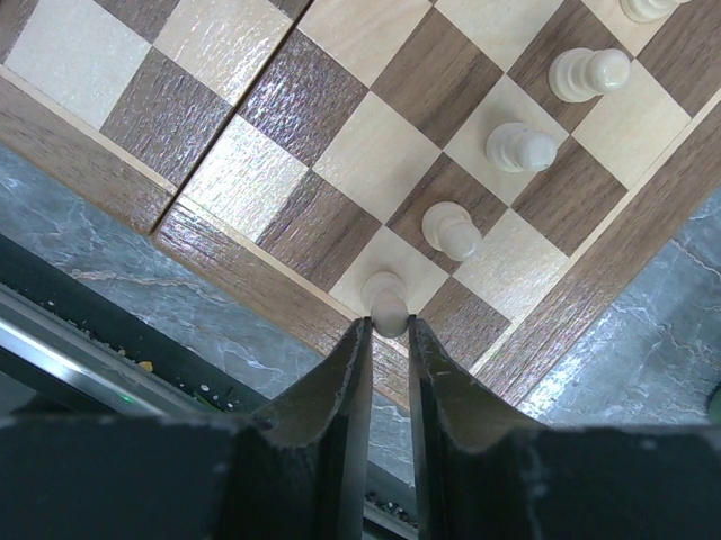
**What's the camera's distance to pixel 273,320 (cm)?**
That's 17.1 cm.

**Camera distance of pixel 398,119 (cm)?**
About 15.3 cm.

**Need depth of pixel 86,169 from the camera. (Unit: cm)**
15.5 cm from the camera.

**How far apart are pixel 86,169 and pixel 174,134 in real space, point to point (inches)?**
It's about 1.2 in.

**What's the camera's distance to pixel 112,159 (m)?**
Depth: 0.154 m.

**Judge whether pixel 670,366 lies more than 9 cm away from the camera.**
Yes.

